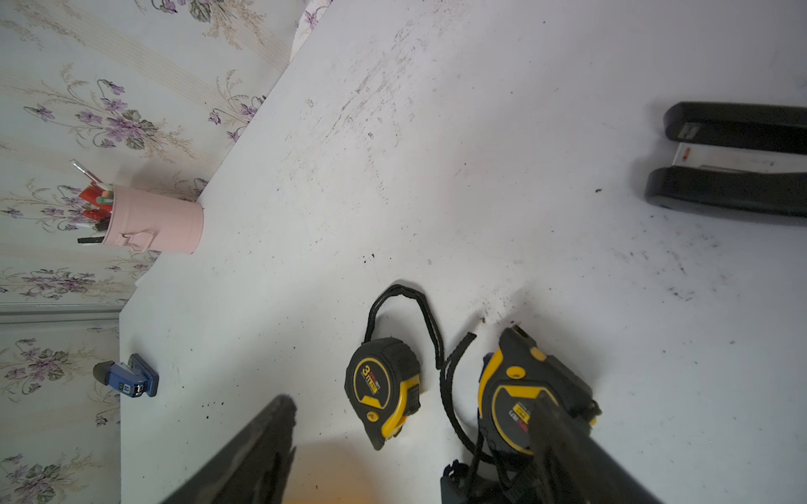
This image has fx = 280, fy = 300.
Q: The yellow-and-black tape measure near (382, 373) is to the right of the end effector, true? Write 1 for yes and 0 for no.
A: 0
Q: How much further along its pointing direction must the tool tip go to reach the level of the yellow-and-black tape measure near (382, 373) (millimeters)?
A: 94
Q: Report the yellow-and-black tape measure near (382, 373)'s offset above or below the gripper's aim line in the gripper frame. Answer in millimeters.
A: 90 down
